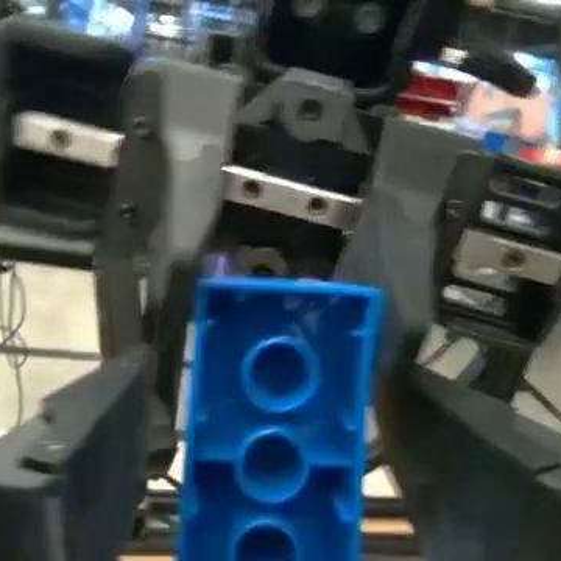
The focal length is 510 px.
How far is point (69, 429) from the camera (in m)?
0.068
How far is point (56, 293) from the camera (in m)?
2.910
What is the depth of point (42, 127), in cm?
14.9
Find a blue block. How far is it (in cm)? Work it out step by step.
Location: (287, 332)
Endpoints: (189, 416), (364, 429)
Apparent size = sqrt((364 - 189)^2 + (429 - 416)^2) = 175 px
Real size ≈ 3.0 cm
Depth = focal length * real size / apparent size = 510 * 3.0 / 175 = 8.7 cm
